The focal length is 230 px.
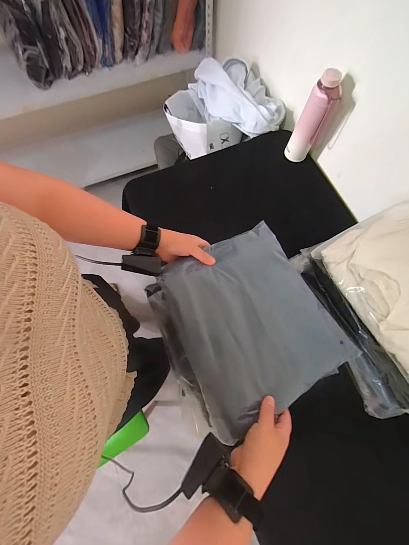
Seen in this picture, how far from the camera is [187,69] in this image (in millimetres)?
1184

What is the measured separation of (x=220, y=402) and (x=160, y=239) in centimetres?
29.3

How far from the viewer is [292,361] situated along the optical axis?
40.2 centimetres

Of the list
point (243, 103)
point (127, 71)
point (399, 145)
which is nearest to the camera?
point (399, 145)

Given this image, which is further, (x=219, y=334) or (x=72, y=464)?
(x=219, y=334)

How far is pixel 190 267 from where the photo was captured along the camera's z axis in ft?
1.455

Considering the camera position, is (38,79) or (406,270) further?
(38,79)

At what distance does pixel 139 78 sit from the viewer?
112.2 centimetres

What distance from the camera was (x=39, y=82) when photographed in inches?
37.99

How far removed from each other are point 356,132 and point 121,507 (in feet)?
5.537

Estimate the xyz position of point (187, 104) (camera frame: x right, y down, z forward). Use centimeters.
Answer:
(-7.2, -71.2, 99.1)

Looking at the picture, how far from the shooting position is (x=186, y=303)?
42.0 centimetres

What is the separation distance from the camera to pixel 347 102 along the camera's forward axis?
0.606m

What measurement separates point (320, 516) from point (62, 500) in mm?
821

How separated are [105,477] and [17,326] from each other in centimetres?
137.0

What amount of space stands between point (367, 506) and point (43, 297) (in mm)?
960

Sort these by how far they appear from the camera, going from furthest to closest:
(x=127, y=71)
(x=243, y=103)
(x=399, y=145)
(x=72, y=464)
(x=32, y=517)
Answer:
(x=127, y=71)
(x=243, y=103)
(x=399, y=145)
(x=72, y=464)
(x=32, y=517)

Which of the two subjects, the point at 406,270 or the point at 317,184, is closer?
the point at 406,270

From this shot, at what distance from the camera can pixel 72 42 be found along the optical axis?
3.122ft

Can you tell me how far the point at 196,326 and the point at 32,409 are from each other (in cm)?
27.7

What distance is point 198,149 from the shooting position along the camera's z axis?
0.922m

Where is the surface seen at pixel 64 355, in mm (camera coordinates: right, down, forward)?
(-112, 67, 188)

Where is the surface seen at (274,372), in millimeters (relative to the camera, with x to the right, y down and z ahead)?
(119, 170, 397)
